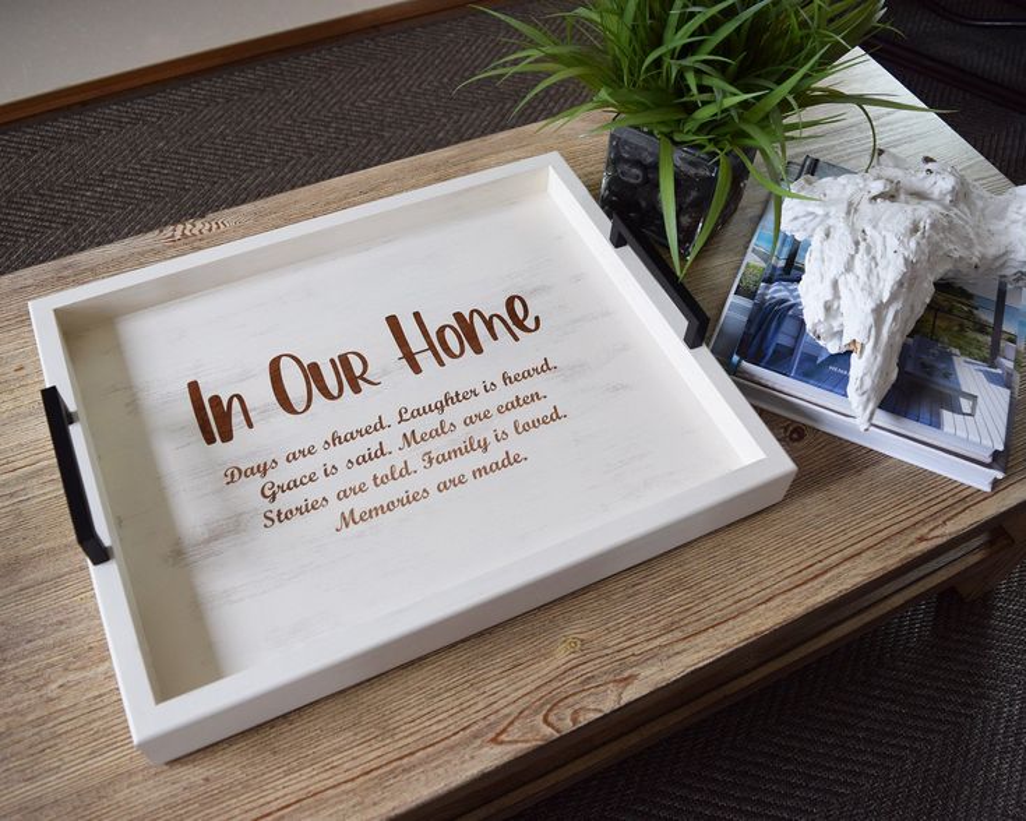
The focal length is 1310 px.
[request] Between the white wooden tray at pixel (387, 455) and the black metal tray handle at pixel (71, 476), how far is it? A rough figure will do.
[reply] 0.22 m
[request] Verify: width of the white wooden tray at pixel (387, 455) > 0.49 m?
[reply] No
[request] how long is the white wooden tray at pixel (387, 455) actually, not in the image
A rough figure will do.
[reply] 0.49 m
